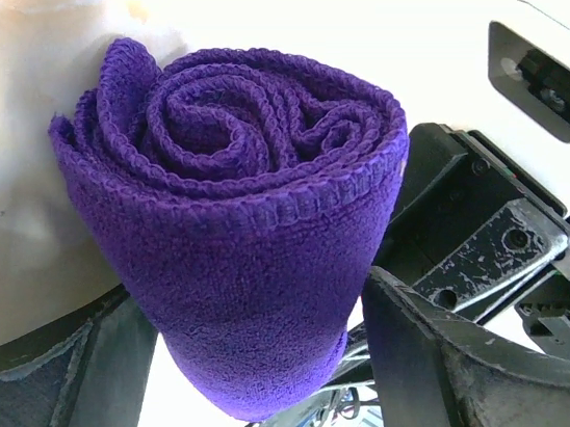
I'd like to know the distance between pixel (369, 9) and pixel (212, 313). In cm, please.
Roughly 17.8 cm.
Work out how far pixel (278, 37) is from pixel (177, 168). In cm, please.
My estimate is 9.2 cm.
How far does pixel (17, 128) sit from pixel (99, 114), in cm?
~1.9 cm
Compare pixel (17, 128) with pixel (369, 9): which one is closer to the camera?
The nearer one is pixel (17, 128).
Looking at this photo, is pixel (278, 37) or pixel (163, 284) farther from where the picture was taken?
I think pixel (278, 37).
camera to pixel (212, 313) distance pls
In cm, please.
Approximately 9.2 cm.
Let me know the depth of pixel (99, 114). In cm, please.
I'd estimate 8.9 cm.
